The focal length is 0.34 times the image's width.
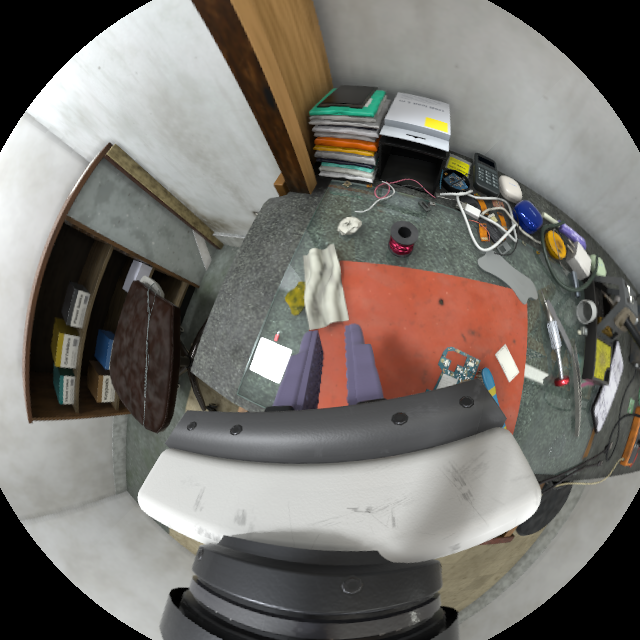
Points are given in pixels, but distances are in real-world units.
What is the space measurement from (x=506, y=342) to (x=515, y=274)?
0.280ft

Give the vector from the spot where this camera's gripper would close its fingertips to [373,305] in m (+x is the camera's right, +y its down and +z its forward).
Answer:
(0.042, -0.028, 0.056)

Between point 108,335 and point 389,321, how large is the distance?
1.315 meters

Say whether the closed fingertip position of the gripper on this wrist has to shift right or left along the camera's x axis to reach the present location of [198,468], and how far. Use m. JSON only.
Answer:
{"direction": "left", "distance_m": 0.045}

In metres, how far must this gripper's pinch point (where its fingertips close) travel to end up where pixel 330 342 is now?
0.058

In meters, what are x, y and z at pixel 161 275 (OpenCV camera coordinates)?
(-1.052, -0.295, 1.158)

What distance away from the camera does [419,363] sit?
18.9 cm

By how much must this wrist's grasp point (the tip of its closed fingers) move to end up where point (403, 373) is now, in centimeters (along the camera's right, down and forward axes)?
(6.9, 3.6, 3.9)

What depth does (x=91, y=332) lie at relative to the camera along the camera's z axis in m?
0.800

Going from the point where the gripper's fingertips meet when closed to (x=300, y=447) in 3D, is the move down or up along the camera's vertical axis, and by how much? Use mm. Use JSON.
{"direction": "down", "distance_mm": 20}

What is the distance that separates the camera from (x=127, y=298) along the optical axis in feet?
2.208

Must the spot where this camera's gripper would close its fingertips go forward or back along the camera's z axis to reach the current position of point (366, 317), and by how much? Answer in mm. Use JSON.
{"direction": "forward", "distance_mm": 55}

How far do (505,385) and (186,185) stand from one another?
1051 millimetres

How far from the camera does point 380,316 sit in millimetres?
204

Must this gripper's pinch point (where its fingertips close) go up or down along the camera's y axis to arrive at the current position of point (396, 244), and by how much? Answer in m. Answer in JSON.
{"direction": "up", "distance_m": 0.088}

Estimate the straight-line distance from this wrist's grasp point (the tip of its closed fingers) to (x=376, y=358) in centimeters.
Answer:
6.7

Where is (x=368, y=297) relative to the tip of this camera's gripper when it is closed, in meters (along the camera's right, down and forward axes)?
(0.038, -0.036, 0.058)

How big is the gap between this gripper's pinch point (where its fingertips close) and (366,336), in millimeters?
62

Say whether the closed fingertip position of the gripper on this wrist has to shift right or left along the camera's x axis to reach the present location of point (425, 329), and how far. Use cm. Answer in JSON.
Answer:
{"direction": "right", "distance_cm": 9.2}

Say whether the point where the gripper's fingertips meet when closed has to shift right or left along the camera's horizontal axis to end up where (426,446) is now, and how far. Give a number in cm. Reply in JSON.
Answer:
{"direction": "right", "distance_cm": 1.6}
